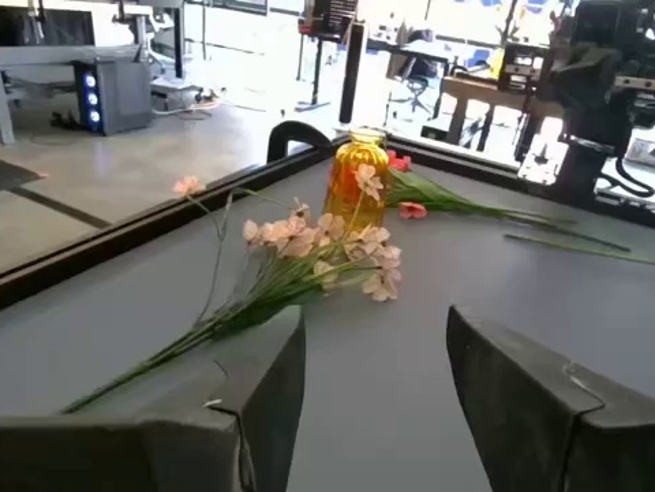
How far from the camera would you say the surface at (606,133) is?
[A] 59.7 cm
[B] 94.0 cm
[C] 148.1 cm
A
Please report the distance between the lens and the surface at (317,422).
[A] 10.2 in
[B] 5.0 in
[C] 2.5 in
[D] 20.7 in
A
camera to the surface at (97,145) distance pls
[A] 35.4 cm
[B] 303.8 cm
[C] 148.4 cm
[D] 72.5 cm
B
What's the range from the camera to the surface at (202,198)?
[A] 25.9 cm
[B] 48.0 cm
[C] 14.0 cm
B
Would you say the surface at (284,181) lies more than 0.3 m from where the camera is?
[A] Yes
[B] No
A
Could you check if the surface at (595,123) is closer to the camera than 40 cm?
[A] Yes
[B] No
B
